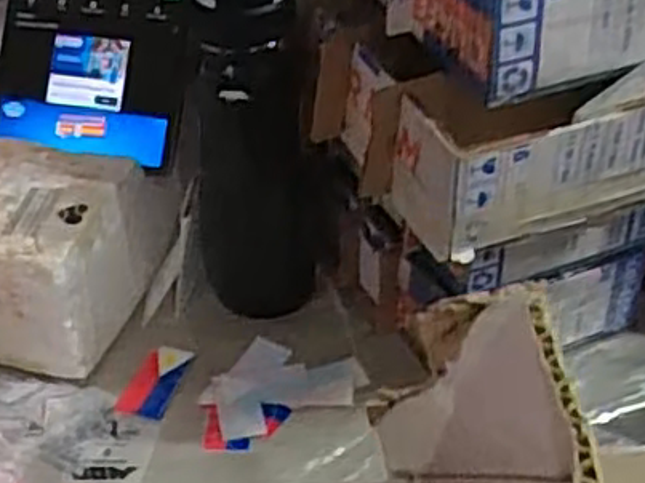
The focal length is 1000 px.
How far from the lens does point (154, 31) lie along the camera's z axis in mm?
753

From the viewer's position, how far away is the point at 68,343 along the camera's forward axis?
26.92 inches

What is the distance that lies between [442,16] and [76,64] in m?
0.326

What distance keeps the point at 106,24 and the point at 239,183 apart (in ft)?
0.544

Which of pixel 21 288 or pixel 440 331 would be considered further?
pixel 21 288

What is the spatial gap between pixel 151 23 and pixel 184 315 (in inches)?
8.89

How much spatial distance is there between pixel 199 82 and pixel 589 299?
305mm

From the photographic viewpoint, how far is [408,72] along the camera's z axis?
1.965ft

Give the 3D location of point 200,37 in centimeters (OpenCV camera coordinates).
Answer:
(-8.0, -13.4, 65.1)

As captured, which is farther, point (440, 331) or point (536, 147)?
point (536, 147)

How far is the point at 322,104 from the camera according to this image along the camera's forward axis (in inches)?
26.20

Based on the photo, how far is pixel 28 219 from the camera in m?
0.675

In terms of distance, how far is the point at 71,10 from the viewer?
779mm

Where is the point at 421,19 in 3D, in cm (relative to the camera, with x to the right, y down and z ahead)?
(5.7, -12.8, 58.3)

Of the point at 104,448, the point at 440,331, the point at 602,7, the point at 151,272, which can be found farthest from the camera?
the point at 151,272

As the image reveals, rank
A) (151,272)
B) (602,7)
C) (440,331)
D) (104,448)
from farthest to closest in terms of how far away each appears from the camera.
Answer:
(151,272)
(104,448)
(602,7)
(440,331)

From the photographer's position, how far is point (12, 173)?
727 millimetres

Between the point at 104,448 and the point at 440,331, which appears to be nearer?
the point at 440,331

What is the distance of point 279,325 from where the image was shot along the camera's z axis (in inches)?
30.74

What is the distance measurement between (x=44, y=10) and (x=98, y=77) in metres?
0.075

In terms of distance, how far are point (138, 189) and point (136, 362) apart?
132 millimetres

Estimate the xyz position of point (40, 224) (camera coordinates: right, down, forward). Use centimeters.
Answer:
(-19.3, -1.1, 67.4)

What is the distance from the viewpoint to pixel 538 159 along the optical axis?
541 mm
